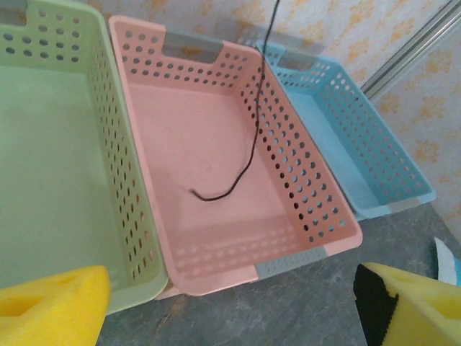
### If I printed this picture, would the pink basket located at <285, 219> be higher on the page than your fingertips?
yes

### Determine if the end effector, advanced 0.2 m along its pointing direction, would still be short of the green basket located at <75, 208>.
no

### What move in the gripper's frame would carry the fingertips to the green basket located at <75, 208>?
14.0 cm left, 6.8 cm down and 14.4 cm forward

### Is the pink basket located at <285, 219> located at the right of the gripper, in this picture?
yes

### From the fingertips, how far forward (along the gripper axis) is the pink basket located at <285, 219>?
23.2 cm

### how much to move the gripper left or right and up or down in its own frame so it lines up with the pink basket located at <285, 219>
7.0 cm right and 13.8 cm down

